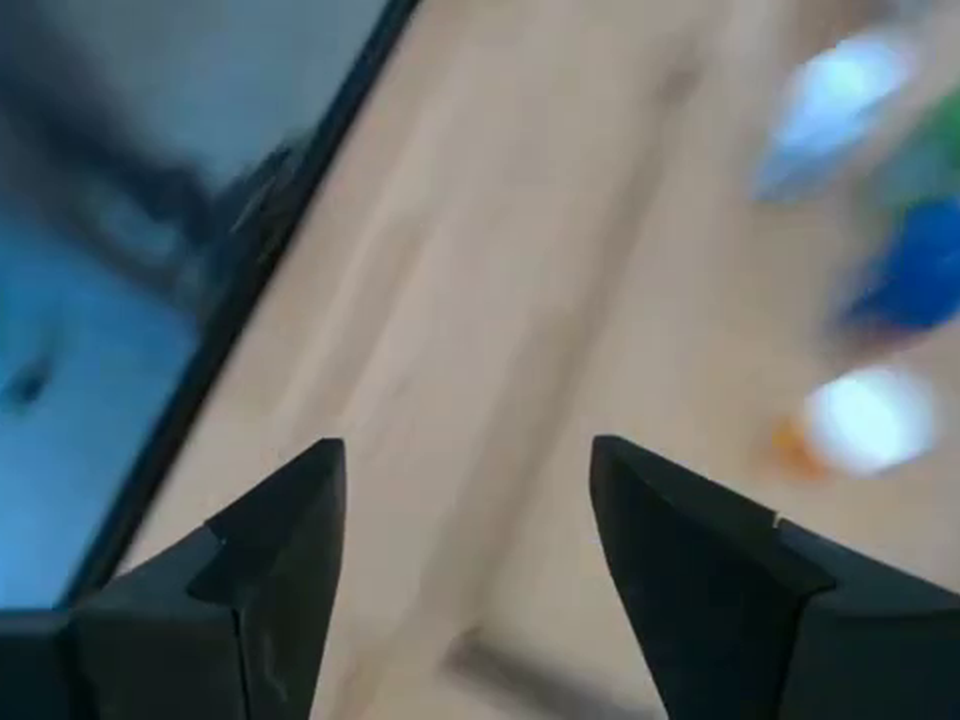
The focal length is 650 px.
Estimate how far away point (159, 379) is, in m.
1.384
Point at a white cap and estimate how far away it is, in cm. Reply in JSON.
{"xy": [871, 411], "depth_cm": 29.9}
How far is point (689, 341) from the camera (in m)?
0.391
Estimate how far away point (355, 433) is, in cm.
44.8
